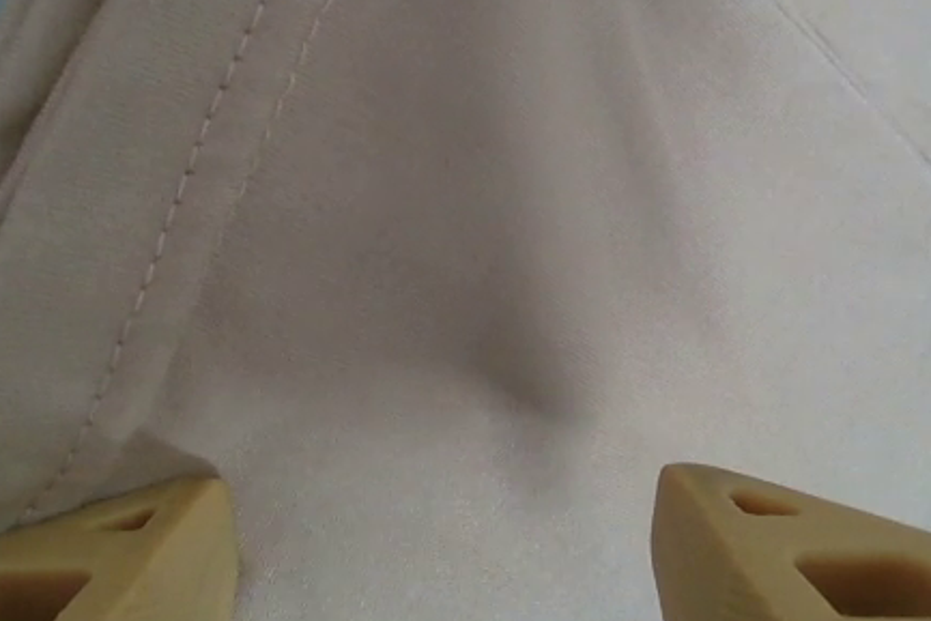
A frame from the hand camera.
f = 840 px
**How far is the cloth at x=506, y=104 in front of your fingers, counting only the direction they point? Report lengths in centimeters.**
roughly 2.8 centimeters

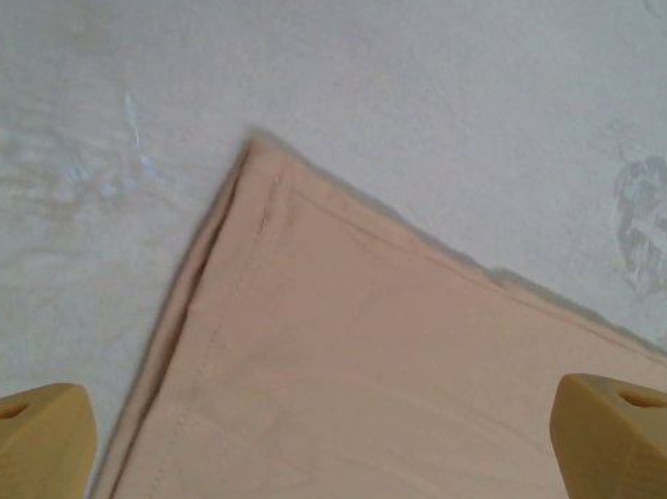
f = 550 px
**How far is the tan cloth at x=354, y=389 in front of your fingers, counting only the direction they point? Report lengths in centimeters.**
roughly 9.5 centimeters

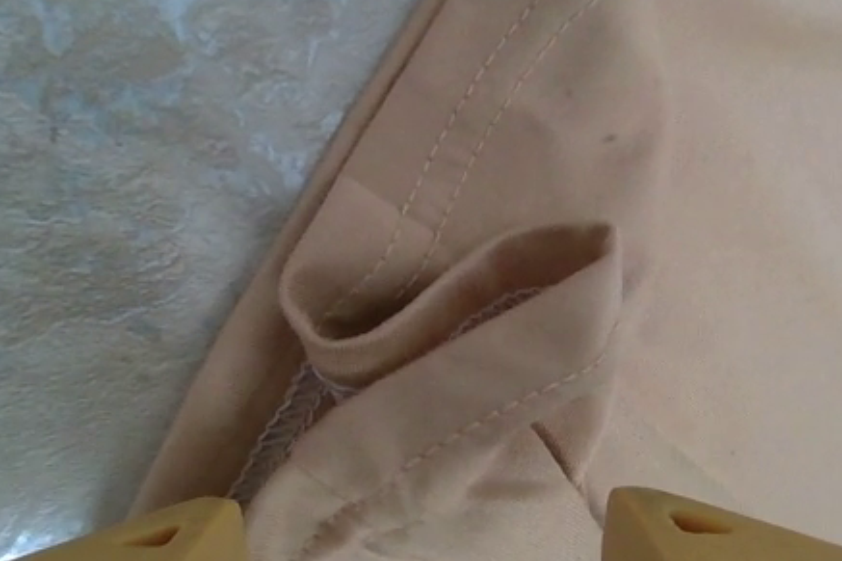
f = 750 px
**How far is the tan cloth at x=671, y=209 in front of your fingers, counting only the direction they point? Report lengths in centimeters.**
roughly 6.0 centimeters

